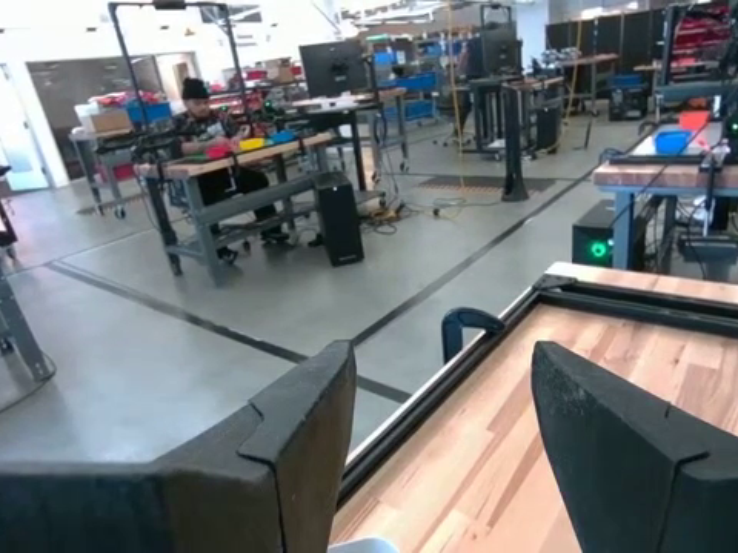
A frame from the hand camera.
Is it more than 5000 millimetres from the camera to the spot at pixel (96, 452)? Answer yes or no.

No

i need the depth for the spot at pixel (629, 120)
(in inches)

~239 inches

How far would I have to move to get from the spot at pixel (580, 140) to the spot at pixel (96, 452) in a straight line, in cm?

~607 centimetres

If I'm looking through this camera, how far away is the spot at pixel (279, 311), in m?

~3.11 metres

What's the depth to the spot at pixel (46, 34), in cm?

~566 centimetres

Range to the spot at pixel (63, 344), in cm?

~315 centimetres

